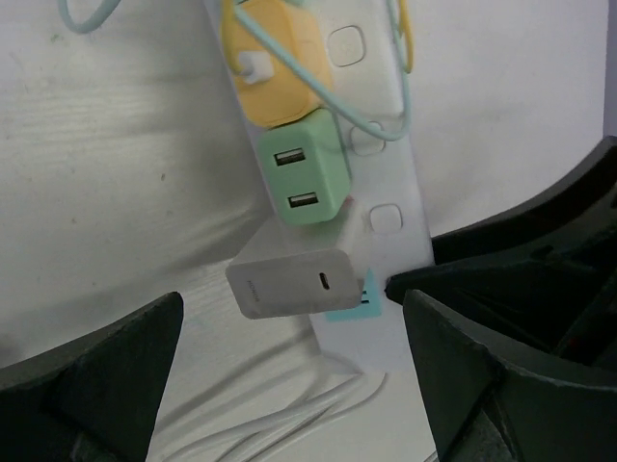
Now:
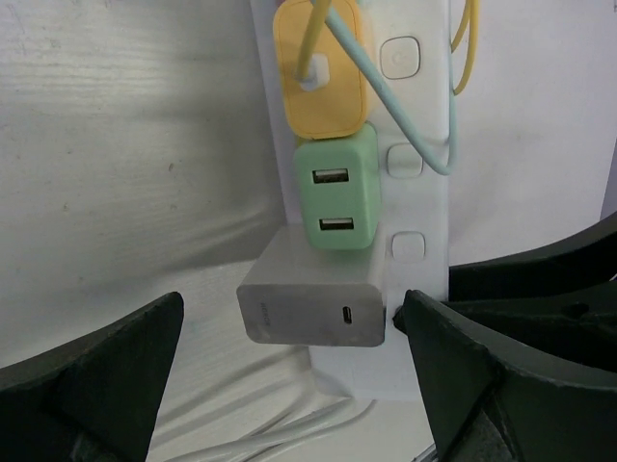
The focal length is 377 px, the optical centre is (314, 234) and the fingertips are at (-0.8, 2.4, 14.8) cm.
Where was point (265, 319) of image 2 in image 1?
[254, 295]
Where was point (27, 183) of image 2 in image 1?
[39, 202]
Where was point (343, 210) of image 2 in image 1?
[306, 186]
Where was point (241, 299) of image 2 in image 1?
[231, 280]
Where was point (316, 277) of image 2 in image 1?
[292, 250]
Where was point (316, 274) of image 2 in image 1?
[292, 248]
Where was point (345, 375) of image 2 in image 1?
[351, 352]
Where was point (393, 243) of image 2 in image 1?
[371, 218]
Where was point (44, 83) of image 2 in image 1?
[46, 114]
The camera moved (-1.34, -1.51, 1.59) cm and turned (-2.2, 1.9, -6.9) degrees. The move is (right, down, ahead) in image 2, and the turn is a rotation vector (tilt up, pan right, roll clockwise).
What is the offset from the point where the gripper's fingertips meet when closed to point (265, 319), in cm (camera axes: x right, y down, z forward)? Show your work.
In image 1: (254, 295)
Lens distortion: small
With the camera's turn undone = (254, 295) rotated by (2.2, -1.9, 6.9) degrees = (235, 272)
Parallax in y = 272 - 319 = -47 px
Pixels from centre = 272 - 234 = 38 px
Depth = (focal length * move down - pixels from centre * move ahead) / parallax = (377 * (-1.51) - 38 * 1.59) / (-47) = (-569.27 - 60.42) / (-47) = -629.69 / (-47) = 13.4 cm
Right of the camera = (x - centre x) * depth / focal length = (265 - 314) * 13.4 / 377 = -1.7 cm
Down from the camera = (y - centre y) * depth / focal length = (319 - 234) * 13.4 / 377 = 3.0 cm
From the fingertips = (right, down, depth) - fingertips = (-1.7, 3.0, 13.4) - (-0.8, 2.4, 14.8) = (-0.9, 0.6, -1.4) cm
Would closing now pinch that exact spot? yes
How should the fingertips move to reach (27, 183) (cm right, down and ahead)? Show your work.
In image 1: (39, 202)
Lens distortion: small
With the camera's turn undone = (39, 202) rotated by (2.2, -1.9, 6.9) degrees = (25, 152)
Parallax in y = 152 - 183 = -31 px
Pixels from centre = 152 - 234 = -82 px
Depth = (focal length * move down - pixels from centre * move ahead) / parallax = (377 * (-1.51) - (-82) * 1.59) / (-31) = (-569.27 - (-130.38)) / (-31) = -438.89 / (-31) = 14.2 cm
Right of the camera: about -11.0 cm
Down from the camera: about -1.9 cm
From the fingertips = (right, down, depth) - fingertips = (-11.0, -1.9, 14.2) - (-0.8, 2.4, 14.8) = (-10.2, -4.3, -0.6) cm
Would closing now pinch that exact spot? no
